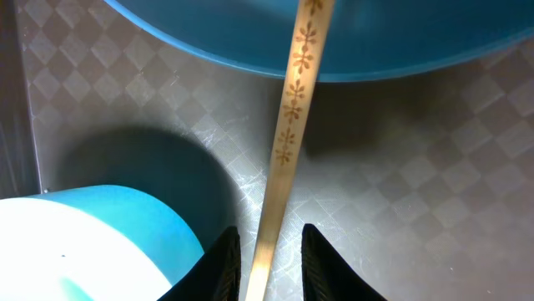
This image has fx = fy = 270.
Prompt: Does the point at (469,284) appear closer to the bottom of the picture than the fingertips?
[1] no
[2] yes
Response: 2

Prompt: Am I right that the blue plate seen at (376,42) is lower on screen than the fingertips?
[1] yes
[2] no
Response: 2

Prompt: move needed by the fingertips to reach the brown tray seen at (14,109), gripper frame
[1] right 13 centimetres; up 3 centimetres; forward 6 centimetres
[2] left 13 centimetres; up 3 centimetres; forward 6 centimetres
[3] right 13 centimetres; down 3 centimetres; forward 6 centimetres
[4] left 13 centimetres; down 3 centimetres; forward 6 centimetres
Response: 2

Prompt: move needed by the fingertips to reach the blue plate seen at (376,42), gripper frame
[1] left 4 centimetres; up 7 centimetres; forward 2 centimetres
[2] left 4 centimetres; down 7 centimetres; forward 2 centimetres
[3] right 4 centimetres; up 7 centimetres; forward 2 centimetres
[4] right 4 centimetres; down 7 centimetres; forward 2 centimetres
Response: 3

